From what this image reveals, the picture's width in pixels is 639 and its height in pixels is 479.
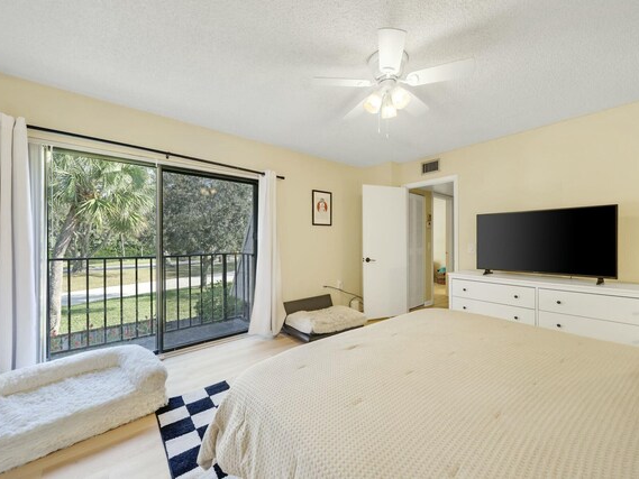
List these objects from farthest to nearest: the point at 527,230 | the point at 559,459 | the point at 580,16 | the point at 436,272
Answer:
the point at 436,272
the point at 527,230
the point at 580,16
the point at 559,459

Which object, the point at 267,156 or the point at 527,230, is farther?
the point at 267,156

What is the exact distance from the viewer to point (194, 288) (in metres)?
3.60

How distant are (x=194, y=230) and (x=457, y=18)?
3106mm

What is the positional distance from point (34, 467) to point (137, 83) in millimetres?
2479

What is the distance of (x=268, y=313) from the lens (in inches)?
130

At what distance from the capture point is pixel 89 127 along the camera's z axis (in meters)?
2.39

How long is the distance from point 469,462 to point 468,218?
10.7 feet

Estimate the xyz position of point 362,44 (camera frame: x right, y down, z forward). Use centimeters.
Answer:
(26, -117, 165)

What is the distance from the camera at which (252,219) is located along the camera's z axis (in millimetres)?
3568

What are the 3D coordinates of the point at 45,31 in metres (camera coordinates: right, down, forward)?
(-1.58, -1.20, 1.64)

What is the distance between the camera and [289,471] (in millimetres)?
784

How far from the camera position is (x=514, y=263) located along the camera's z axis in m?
2.87

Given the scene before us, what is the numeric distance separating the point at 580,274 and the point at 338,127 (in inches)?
105

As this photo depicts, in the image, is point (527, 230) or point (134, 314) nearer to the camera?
point (527, 230)

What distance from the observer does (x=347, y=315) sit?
3.37m

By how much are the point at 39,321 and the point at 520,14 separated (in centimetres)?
373

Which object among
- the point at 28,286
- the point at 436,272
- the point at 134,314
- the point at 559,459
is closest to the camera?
the point at 559,459

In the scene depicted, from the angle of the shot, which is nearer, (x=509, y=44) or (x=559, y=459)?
(x=559, y=459)

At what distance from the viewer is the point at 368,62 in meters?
1.80

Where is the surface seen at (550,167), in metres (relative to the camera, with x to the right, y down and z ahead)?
(2.38, -0.74, 2.77)

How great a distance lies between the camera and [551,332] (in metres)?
1.60

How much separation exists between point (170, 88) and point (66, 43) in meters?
0.60
